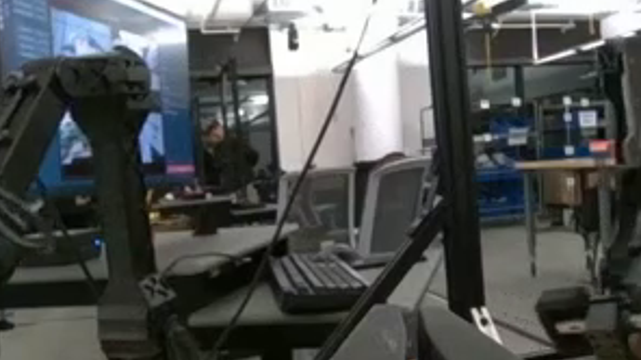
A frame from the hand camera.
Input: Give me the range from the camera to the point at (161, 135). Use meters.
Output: 1.623 meters
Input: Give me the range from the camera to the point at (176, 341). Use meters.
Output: 0.748 meters
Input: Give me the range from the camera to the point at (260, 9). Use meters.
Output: 5.217 meters
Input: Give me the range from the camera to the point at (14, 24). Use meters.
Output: 1.140 meters
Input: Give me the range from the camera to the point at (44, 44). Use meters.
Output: 1.212 meters
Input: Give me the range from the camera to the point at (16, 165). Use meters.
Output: 0.576 meters
